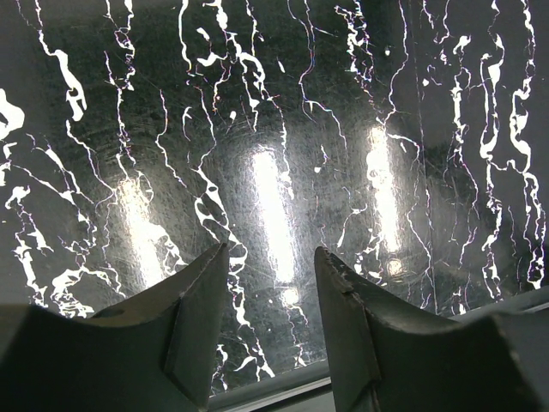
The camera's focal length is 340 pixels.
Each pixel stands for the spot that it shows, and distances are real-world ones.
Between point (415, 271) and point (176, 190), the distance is 10.1 inches.
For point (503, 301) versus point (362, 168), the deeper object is point (503, 301).
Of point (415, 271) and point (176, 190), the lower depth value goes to point (176, 190).
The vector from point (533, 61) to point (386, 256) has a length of 10.0 inches.
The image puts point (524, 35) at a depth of 13.2 inches.
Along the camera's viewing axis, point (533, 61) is 13.5 inches out.
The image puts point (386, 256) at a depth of 13.5 inches.
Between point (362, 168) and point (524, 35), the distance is 8.6 inches.
